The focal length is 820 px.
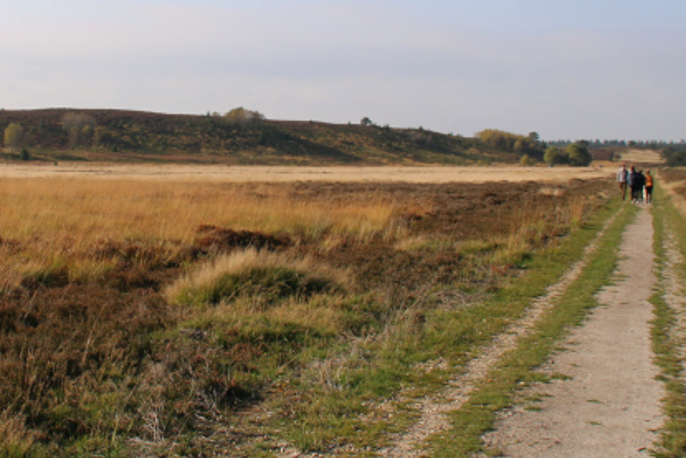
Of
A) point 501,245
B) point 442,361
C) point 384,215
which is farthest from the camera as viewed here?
point 384,215

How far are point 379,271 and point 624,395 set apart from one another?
27.7ft

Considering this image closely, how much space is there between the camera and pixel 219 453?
22.5 feet

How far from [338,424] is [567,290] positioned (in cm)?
993

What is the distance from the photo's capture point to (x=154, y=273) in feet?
49.0

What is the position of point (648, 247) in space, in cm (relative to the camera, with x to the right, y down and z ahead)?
(817, 35, 2523)

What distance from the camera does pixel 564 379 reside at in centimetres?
979

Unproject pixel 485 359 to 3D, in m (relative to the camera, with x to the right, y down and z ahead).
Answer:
(1.58, 1.50, 10.59)

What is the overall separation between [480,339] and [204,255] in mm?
7294

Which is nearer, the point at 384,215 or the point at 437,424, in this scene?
the point at 437,424

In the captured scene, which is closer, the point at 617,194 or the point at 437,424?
the point at 437,424

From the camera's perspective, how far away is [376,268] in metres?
17.7

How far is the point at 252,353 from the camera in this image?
33.8 feet

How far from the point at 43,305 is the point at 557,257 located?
14136mm

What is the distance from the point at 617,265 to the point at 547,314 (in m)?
7.50

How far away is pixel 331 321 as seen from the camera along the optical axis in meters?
12.1

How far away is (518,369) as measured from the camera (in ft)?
33.2

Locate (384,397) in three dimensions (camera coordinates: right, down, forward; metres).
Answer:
(0.34, 1.64, 8.67)

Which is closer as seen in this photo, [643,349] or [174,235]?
[643,349]

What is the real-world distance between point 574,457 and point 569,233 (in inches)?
853

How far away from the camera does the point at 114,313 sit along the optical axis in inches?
446

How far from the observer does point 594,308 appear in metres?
14.7

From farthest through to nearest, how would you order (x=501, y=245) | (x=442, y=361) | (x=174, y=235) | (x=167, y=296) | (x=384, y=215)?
(x=384, y=215)
(x=501, y=245)
(x=174, y=235)
(x=167, y=296)
(x=442, y=361)
